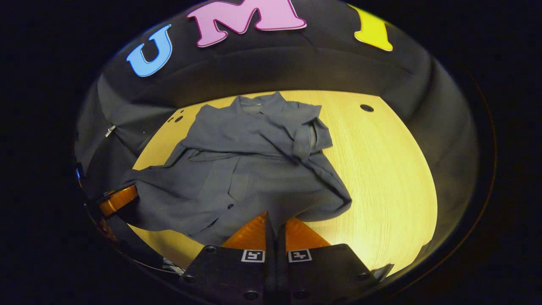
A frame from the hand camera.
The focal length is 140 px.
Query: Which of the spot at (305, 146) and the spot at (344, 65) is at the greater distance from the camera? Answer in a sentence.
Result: Comparing the spot at (305, 146) with the spot at (344, 65), the object at greater depth is the spot at (344, 65).
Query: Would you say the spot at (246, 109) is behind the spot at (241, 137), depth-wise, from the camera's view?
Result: Yep.
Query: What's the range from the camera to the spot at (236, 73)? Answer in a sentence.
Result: The camera is separated from the spot at (236, 73) by 42.7 centimetres.
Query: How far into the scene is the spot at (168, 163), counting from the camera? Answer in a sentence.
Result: The range from the camera to the spot at (168, 163) is 32.7 centimetres.
